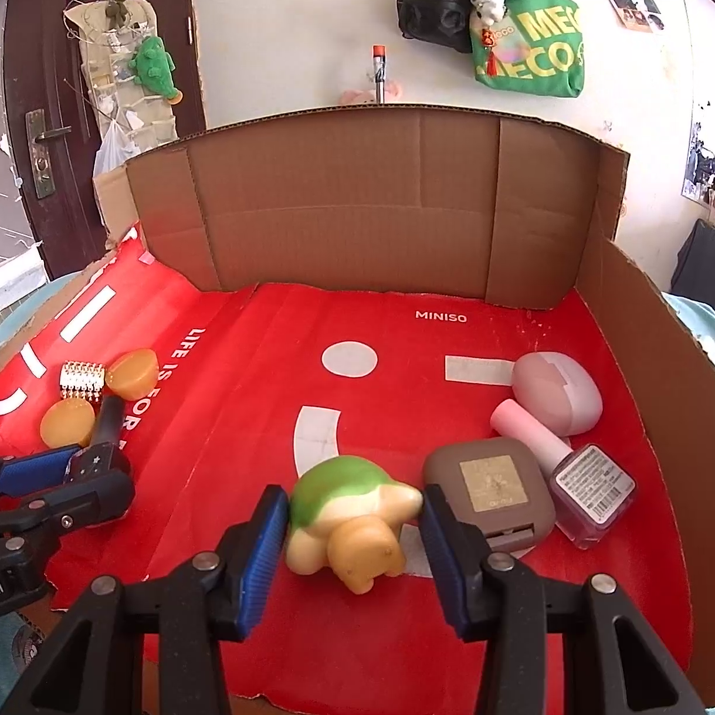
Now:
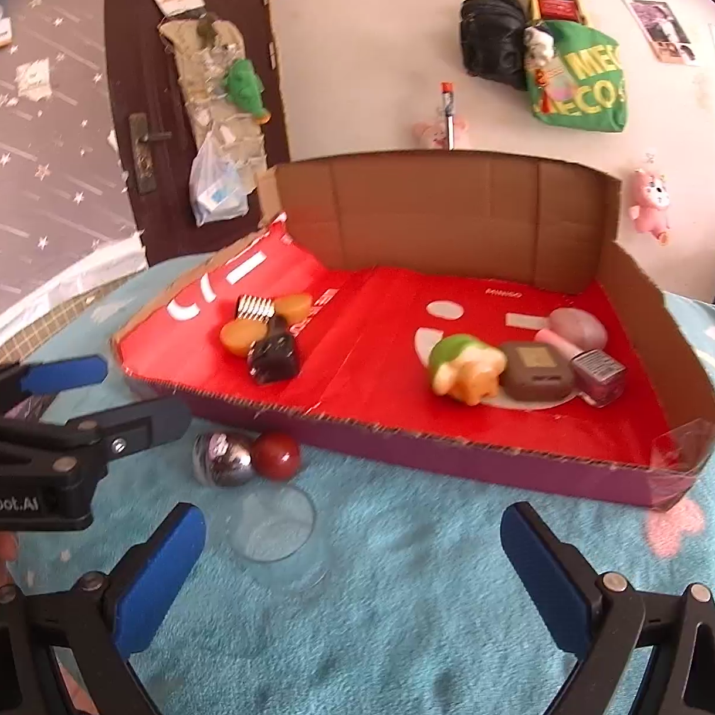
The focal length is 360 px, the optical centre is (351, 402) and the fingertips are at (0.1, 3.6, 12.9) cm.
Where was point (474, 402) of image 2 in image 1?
[363, 588]
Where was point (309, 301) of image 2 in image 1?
[153, 366]
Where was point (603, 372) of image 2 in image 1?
[603, 501]
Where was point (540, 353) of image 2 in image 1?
[502, 470]
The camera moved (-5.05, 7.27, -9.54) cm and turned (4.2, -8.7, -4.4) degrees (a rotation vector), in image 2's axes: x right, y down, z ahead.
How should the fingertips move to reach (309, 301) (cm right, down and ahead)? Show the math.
Same point in image 1: (153, 366)
Lens distortion: too large to triangulate
Depth by eye ≈ 30.5 cm
Right of the camera ≈ -3.7 cm
Down from the camera ≈ -8.8 cm
From the fingertips = (right, down, depth) − fingertips = (-3.7, -8.8, 30.5) − (0.1, 3.6, 12.9) = (-3.8, -12.4, 17.6) cm
If I closed now, would that point be between the fingertips? no
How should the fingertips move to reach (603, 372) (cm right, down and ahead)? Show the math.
Same point in image 1: (603, 501)
Lens distortion: too large to triangulate
Depth by eye ≈ 18.7 cm
Right of the camera ≈ 15.9 cm
Down from the camera ≈ -1.9 cm
From the fingertips = (right, down, depth) − fingertips = (15.9, -1.9, 18.7) − (0.1, 3.6, 12.9) = (15.8, -5.5, 5.8) cm
If I closed now, would that point be between the fingertips? no
